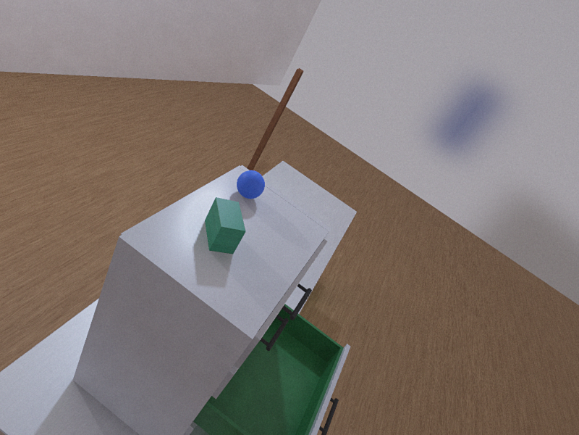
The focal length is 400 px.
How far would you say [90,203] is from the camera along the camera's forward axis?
2458 millimetres

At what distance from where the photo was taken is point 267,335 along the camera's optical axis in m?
1.138

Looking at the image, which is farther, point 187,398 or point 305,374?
point 305,374

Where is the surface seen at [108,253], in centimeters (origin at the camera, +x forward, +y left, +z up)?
(224.7, 101.5, -20.1)

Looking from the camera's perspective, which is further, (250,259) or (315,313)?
(315,313)

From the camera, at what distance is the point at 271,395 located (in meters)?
1.004

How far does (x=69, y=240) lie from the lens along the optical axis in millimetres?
2188

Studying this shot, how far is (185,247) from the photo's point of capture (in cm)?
74.2

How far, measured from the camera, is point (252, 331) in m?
0.670

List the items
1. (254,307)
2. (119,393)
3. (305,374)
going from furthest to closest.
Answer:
(305,374)
(119,393)
(254,307)

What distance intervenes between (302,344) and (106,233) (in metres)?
1.633

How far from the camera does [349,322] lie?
2758mm

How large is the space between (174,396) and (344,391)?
1709 millimetres

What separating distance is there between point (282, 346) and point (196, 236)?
1.678 feet

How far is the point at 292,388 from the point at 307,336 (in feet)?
0.519

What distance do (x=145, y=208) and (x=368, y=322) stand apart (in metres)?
1.730

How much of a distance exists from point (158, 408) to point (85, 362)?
201mm

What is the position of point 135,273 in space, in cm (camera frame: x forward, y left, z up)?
(70.8, 27.2, -9.9)

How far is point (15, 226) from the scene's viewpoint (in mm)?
2097

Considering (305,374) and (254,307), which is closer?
(254,307)

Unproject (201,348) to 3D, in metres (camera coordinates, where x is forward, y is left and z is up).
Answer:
(0.719, 0.158, -0.235)

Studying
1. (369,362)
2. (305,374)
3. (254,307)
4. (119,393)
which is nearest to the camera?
(254,307)

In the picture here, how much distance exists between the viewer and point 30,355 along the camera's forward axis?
94.6 cm
